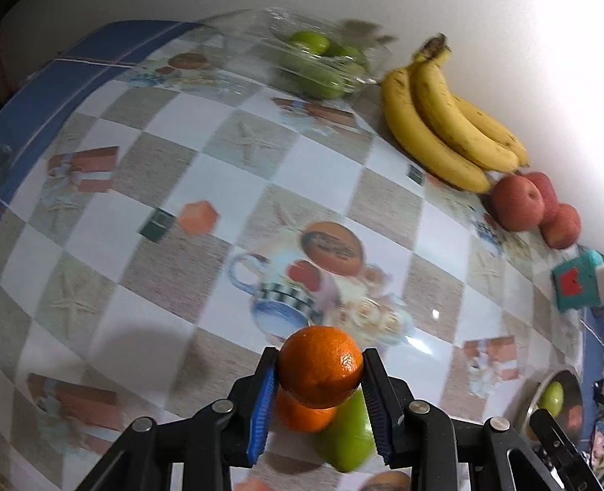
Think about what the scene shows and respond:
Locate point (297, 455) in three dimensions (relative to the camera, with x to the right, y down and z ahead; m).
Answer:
(-0.005, 0.137, 0.142)

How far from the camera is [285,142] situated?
23.3 cm

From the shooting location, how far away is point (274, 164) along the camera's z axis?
0.222 meters

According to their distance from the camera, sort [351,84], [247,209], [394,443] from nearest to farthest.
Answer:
1. [394,443]
2. [247,209]
3. [351,84]

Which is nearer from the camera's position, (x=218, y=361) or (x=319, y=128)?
(x=218, y=361)

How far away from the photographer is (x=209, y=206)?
0.642 ft

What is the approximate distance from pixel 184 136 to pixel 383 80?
0.674 feet

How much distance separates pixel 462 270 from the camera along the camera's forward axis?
0.753 feet

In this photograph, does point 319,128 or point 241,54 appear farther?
point 241,54

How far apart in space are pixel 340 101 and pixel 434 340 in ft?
0.881

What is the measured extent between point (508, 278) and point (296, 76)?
0.324m

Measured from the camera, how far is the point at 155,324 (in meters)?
0.156

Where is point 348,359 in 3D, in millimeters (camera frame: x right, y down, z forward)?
(17, 42, 93)

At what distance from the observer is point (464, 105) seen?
9.68 inches

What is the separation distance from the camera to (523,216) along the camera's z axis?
0.795ft

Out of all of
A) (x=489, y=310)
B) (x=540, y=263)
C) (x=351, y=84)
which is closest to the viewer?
(x=489, y=310)

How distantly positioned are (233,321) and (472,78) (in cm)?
39.4

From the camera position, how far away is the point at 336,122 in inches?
10.37

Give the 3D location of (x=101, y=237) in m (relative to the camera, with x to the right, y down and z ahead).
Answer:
(-0.151, -0.012, 0.167)

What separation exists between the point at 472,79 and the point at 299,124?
24.9 centimetres

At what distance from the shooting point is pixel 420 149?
25.4 centimetres

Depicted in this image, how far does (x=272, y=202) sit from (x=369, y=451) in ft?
0.613
